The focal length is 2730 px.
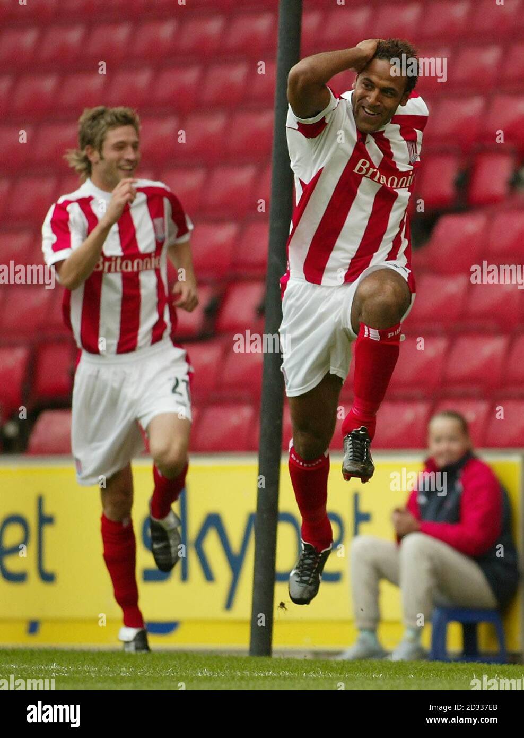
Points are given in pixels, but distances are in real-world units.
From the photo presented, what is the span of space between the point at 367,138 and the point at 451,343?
7.22 meters

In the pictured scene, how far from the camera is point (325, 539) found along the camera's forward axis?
383 inches

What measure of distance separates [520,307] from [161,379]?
5.67m

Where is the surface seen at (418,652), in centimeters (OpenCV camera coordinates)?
(64, 116, 1116)

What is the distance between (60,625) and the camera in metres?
12.8

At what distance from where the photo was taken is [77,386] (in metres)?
11.0

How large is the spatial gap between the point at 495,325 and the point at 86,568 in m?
3.97

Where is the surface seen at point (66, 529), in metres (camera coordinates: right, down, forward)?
(-0.92, 0.75, 12.83)

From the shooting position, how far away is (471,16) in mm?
19031

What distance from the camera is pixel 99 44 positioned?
21.8 m

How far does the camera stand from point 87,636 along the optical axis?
12.7m

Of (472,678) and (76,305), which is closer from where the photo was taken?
(472,678)

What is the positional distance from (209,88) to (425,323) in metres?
4.68

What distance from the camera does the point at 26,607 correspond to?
12937 mm

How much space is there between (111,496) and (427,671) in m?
2.81

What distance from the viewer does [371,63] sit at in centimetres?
834

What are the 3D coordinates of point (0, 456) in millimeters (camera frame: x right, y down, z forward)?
(-1293, 433, 13469)

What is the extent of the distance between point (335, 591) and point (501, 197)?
216 inches

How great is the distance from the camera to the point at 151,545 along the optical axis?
10.7 m
